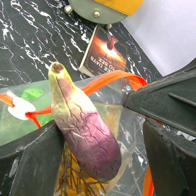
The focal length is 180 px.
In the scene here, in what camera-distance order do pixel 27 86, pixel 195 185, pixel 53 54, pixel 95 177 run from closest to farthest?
pixel 195 185 < pixel 95 177 < pixel 27 86 < pixel 53 54

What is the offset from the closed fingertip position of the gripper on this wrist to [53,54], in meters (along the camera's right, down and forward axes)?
(-0.124, -0.137, 0.329)

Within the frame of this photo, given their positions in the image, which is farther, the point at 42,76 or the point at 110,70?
the point at 110,70

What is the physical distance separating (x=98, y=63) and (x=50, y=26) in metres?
0.17

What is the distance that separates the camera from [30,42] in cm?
45.9

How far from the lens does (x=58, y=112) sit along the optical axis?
4.59 inches

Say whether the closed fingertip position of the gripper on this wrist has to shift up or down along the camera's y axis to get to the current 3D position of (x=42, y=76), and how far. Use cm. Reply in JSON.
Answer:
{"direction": "up", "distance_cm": 7.1}

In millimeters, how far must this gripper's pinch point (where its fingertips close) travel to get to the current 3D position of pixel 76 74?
356

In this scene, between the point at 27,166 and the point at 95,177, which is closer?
the point at 27,166

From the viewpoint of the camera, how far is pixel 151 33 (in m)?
0.70

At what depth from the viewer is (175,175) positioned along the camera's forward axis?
0.252 ft

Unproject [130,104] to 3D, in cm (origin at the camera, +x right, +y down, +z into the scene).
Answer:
(2.6, 0.5, 13.9)

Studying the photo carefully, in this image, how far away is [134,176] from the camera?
43.4 centimetres

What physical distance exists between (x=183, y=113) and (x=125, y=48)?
21.03 inches

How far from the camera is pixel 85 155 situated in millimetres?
124

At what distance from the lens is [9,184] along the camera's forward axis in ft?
0.22

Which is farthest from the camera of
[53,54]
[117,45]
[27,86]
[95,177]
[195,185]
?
[117,45]

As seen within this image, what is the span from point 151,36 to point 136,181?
0.55 meters

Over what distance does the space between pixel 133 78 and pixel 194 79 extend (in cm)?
4.9

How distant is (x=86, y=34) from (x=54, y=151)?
1.717 feet

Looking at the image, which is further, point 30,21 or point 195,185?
point 30,21

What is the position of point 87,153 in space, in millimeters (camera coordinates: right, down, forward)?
(-7, 39, 124)

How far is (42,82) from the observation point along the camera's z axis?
0.42 m

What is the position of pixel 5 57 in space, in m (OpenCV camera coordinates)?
(-0.208, -0.092, 0.408)

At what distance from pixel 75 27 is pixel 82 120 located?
513mm

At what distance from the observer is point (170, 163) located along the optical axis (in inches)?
3.24

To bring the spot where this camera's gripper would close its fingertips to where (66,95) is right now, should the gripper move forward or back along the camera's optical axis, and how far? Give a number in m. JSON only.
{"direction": "back", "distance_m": 0.037}
